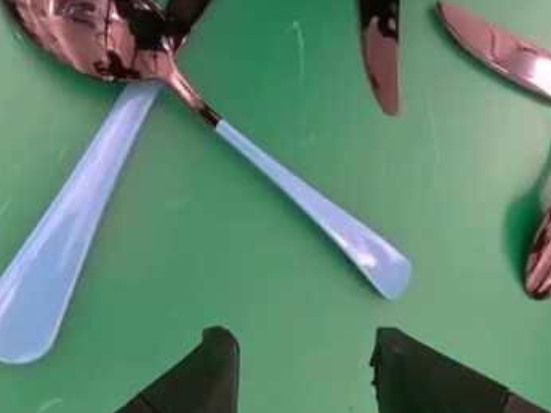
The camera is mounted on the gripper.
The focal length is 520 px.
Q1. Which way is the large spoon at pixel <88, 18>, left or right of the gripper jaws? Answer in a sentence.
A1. In this image, the large spoon at pixel <88, 18> sits on the gripper's left.

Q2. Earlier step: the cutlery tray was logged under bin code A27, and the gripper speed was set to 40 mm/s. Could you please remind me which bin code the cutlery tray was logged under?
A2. Bin code A27.

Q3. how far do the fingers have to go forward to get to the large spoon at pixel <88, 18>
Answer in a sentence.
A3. In the pointing direction, the distance still to close between the jaws and the large spoon at pixel <88, 18> is 69 millimeters.

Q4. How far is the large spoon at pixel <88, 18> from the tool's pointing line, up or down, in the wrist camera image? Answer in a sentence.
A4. In the tool frame, the up-or-down offset from the tool line to the large spoon at pixel <88, 18> is 72 millimeters up.

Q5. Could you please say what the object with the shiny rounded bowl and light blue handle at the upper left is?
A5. It is a spoon.

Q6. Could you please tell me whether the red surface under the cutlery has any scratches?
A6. The surface is green, with some scratches.

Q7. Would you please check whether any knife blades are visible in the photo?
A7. Yes, knife blades are visible near the top of the photo.

